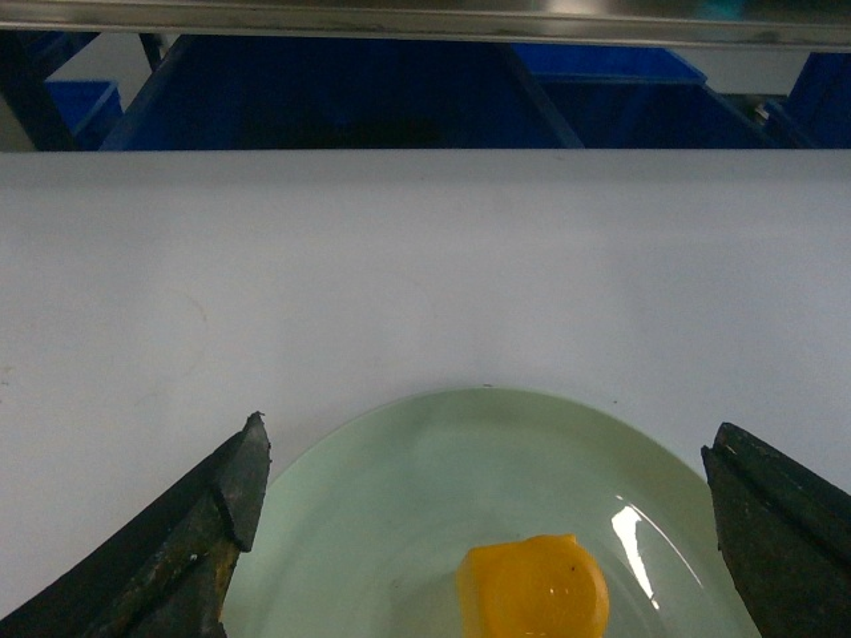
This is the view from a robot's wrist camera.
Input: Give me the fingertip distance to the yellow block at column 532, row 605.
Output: 5 centimetres
